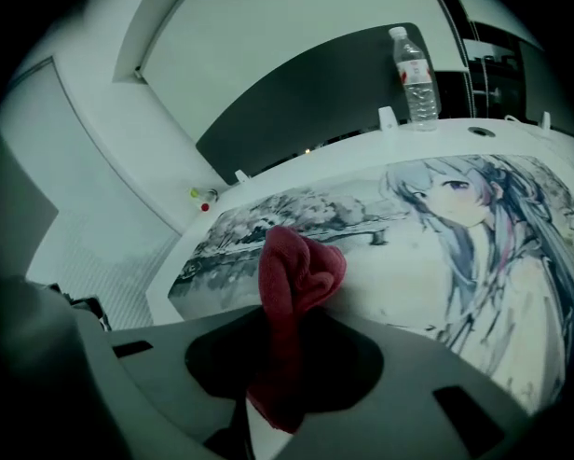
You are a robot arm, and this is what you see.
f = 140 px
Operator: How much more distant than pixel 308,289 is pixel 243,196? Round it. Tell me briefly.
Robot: That's about 34 cm.
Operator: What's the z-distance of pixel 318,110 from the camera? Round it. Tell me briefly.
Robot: It's about 30 cm away.
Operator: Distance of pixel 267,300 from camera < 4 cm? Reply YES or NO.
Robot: NO
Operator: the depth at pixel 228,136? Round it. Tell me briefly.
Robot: Close to 42 cm.
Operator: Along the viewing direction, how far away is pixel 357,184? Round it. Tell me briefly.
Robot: Maybe 19 cm.
